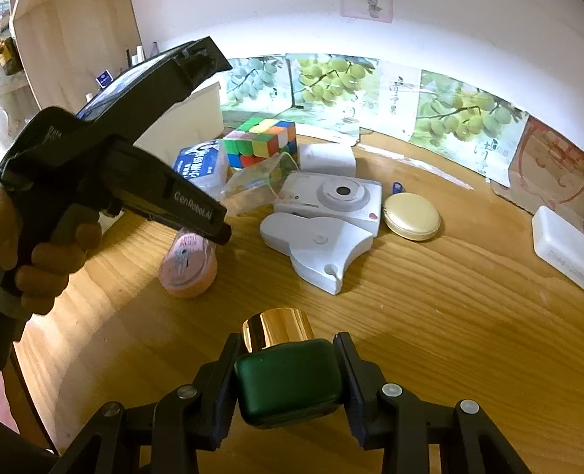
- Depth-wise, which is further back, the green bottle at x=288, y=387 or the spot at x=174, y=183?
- The spot at x=174, y=183
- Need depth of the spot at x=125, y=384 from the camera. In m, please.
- 0.144 m
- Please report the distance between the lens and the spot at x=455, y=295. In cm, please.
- 17.5 cm
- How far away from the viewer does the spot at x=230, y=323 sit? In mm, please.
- 175 mm
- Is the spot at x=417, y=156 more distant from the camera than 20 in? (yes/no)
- No
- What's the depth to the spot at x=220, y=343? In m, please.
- 0.166 m
